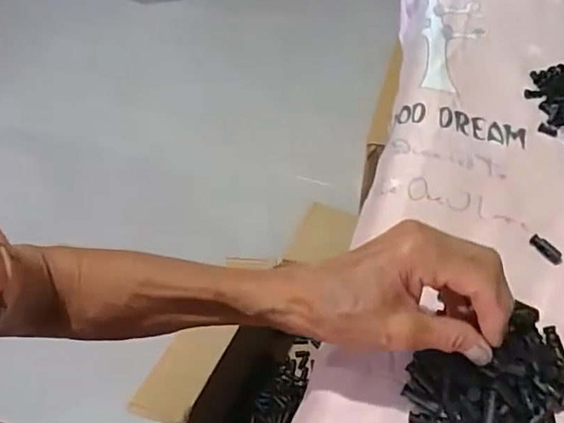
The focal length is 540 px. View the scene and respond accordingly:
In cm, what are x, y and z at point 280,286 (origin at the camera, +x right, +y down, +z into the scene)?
(-0.1, 4.6, 33.2)

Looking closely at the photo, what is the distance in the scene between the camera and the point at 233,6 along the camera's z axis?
68.25 inches

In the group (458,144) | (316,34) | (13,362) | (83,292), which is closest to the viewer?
(83,292)

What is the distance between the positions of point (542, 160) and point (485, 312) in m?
0.23

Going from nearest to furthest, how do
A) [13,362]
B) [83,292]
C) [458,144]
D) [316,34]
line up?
1. [83,292]
2. [458,144]
3. [13,362]
4. [316,34]

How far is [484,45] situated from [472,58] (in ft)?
0.10

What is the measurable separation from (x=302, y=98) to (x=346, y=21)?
10.46 inches

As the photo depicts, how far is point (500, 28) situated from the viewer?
0.60 m

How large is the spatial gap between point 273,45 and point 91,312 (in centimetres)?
148.5

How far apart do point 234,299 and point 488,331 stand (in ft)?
0.50

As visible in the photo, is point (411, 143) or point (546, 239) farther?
point (411, 143)

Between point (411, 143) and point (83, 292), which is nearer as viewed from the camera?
point (83, 292)

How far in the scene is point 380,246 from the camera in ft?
1.03

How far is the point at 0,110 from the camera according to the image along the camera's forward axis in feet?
5.54

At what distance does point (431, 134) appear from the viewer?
19.32 inches

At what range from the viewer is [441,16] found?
620mm

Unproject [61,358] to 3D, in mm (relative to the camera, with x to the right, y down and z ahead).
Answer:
(-397, 265, 985)

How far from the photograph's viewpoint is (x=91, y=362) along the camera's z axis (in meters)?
0.99

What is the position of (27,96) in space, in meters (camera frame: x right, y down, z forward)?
(-0.833, -0.377, 1.797)

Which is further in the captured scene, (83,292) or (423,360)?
(83,292)

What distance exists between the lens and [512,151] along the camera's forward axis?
0.48 meters

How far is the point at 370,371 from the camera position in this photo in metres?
0.36

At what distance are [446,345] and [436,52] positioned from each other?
35.6 centimetres
